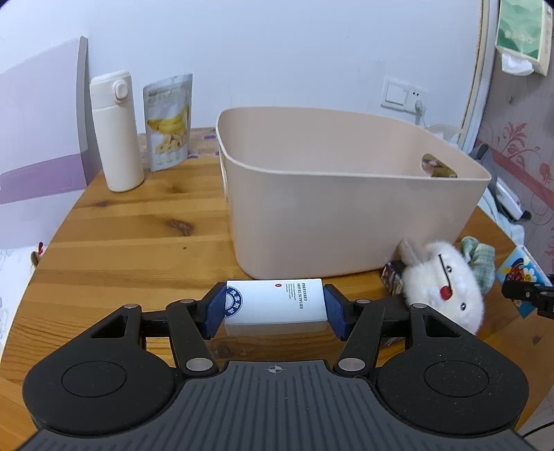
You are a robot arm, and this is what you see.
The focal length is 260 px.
Compute the depth of pixel (443, 206) in camera coordinates. Answer in inches. Reply in plain English. Answer: From the lens, pixel (443, 206) is about 7.9 in away.
Compute the depth of pixel (422, 361) in camera coordinates. Answer in inches. Reply in plain English. Answer: From the lens, pixel (422, 361) is about 2.2 in away.
Compute the depth of pixel (175, 297) in camera coordinates. Answer in inches. Reply in plain English. Answer: From the lens, pixel (175, 297) is about 8.5 in away.
Compute the depth of pixel (447, 122) in camera coordinates. Answer in inches. Reply in plain English. Answer: From the lens, pixel (447, 122) is about 27.9 in away.
Compute the depth of pixel (209, 192) in camera coordinates. Answer in inches. Reply in plain English. Answer: From the lens, pixel (209, 192) is about 14.2 in away.
